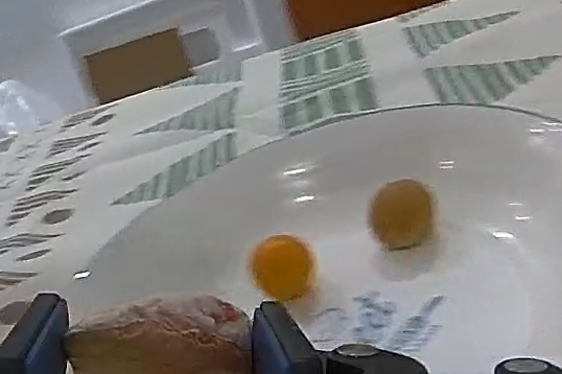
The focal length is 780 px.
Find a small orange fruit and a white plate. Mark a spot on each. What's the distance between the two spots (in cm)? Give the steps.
Small orange fruit: at (284, 264), depth ≈ 28.3 cm
White plate: at (534, 264), depth ≈ 23.7 cm
Offset across the image ≈ 7.9 cm
Depth offset = 28.3 − 23.7 = 4.6 cm
Total distance = √(offset across the image² + depth offset²) = √(7.9² + 4.6²) = 9.1 cm
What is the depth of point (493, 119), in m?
0.279
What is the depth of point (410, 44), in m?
0.471
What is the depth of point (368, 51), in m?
0.491
